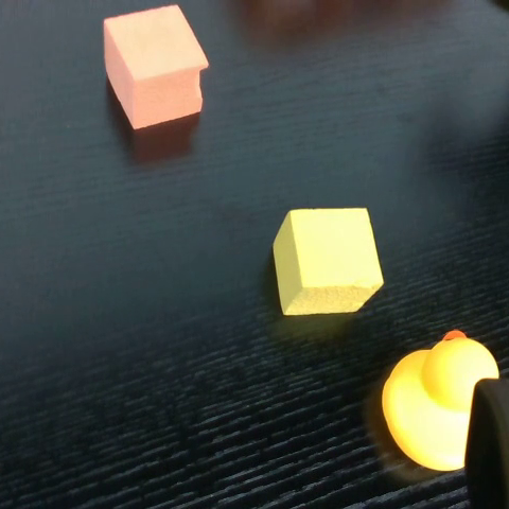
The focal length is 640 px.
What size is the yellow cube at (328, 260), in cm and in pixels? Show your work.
Physical size ≈ 4.8 cm
Edge pixels: (325, 209), (331, 311)
Size in pixels = sqrt((331 - 325)^2 + (311 - 209)^2) = 102 px
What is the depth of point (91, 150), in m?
0.31
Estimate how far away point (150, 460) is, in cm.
25.8
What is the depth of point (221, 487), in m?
0.26
